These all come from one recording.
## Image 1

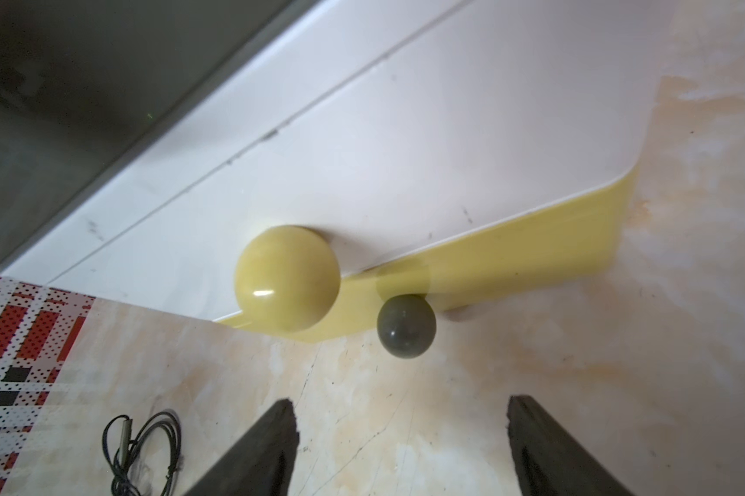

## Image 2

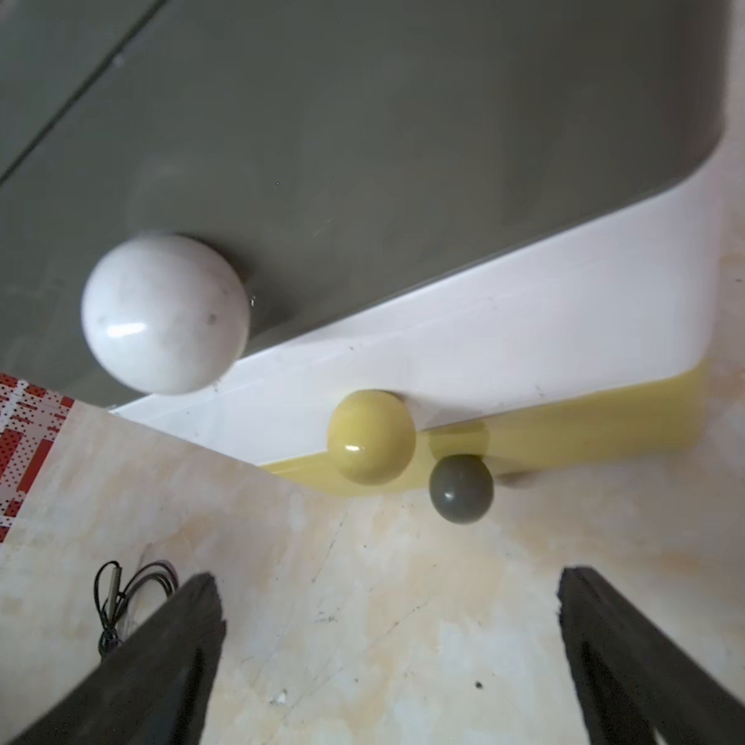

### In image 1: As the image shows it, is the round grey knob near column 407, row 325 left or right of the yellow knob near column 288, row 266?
Right.

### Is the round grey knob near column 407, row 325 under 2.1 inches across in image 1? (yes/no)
Yes.

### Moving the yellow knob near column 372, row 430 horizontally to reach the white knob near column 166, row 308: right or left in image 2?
Left.

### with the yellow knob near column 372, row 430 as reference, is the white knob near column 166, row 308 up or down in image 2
Up.

